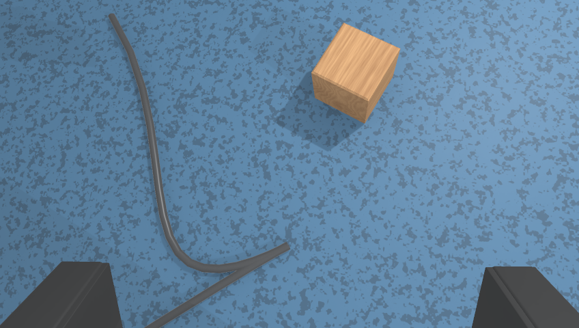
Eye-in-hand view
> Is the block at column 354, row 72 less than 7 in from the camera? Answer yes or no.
no
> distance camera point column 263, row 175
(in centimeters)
27.9 cm
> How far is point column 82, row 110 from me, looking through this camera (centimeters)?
31.0 cm
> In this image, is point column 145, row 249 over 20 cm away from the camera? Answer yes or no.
yes
